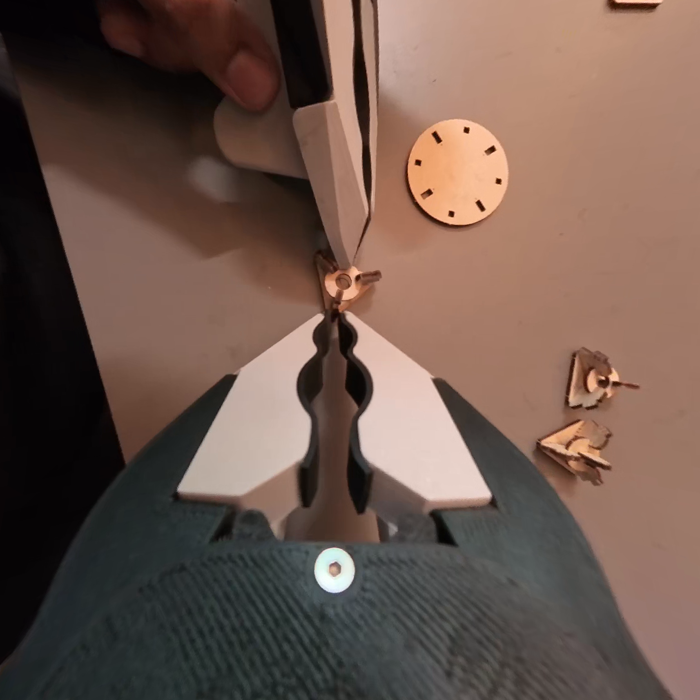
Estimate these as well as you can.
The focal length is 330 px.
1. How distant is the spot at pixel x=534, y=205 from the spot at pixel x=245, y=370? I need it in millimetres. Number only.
174
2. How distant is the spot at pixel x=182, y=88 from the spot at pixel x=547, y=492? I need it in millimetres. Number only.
212
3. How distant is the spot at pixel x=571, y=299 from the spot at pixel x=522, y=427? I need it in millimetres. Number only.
74
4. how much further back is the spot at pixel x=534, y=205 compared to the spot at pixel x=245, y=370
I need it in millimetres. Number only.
82
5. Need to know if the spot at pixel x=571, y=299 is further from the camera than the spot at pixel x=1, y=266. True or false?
true
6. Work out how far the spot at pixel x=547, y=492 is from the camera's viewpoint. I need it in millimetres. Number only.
67
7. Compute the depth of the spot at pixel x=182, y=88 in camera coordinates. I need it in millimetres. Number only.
151
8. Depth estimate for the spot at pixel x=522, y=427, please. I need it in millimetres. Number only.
182
